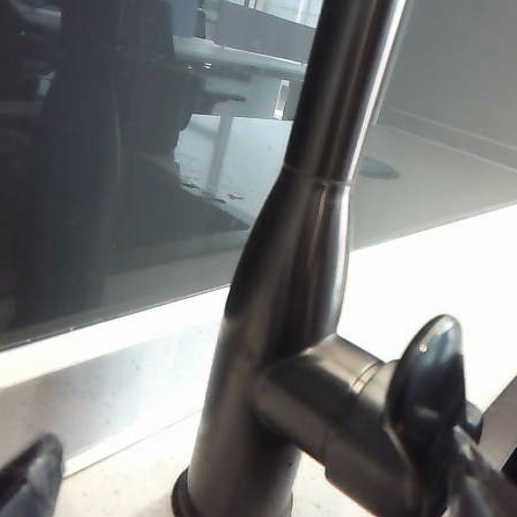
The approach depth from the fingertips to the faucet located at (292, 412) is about 0.06 metres.
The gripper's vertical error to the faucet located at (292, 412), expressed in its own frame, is 0.05 metres down.
